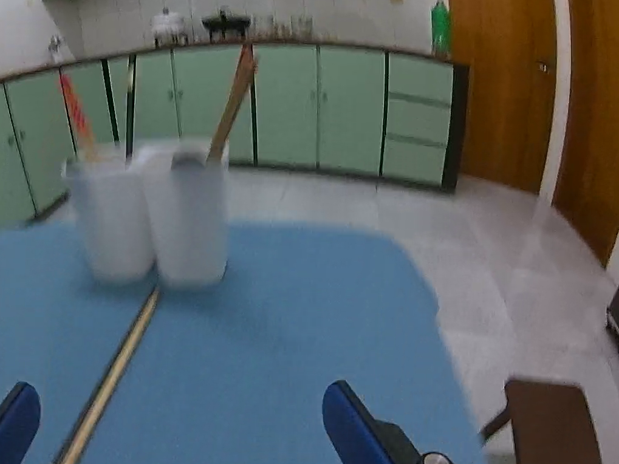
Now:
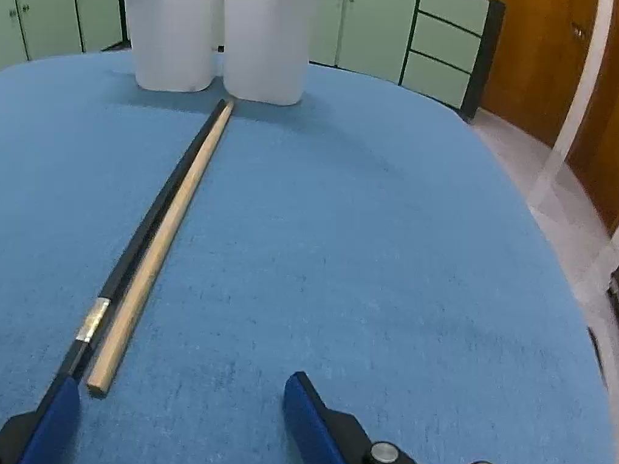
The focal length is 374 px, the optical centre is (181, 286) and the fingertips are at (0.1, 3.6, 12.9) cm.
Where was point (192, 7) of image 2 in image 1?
[122, 214]
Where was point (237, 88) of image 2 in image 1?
[167, 273]
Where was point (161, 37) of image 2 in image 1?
[102, 238]
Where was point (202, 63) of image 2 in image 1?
[139, 255]
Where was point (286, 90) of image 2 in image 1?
[206, 272]
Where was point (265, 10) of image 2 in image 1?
[179, 213]
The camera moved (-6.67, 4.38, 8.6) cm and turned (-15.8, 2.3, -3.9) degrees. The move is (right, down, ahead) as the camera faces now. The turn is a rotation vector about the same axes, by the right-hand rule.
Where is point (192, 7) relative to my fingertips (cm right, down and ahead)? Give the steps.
In image 1: (122, 214)
Lens distortion: too large to triangulate
Estimated depth ≈ 21.7 cm
Right of the camera ≈ 0.8 cm
Down from the camera ≈ -20.4 cm
Offset = (right, down, depth) − fingertips = (0.8, -20.4, 21.7) − (0.1, 3.6, 12.9) = (0.7, -24.0, 8.8) cm
Would the fingertips close on that exact spot? no
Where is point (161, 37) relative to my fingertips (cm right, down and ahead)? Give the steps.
In image 1: (102, 238)
Lens distortion: too large to triangulate
Estimated depth ≈ 23.8 cm
Right of the camera ≈ -1.6 cm
Down from the camera ≈ -19.0 cm
Offset = (right, down, depth) − fingertips = (-1.6, -19.0, 23.8) − (0.1, 3.6, 12.9) = (-1.7, -22.6, 10.9) cm
Would the fingertips close on that exact spot? no
